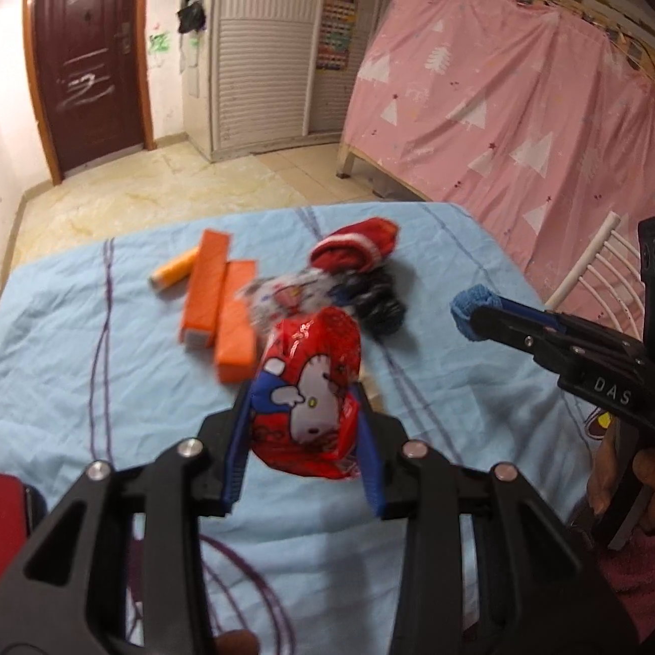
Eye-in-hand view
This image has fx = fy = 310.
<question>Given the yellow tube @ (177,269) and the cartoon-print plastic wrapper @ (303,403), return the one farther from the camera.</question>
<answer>Farther: the yellow tube</answer>
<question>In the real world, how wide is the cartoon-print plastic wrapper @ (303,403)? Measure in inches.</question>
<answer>About 1.5 inches.</answer>
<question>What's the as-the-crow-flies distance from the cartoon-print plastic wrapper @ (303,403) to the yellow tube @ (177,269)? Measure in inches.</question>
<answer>Best guess: 7.1 inches.</answer>
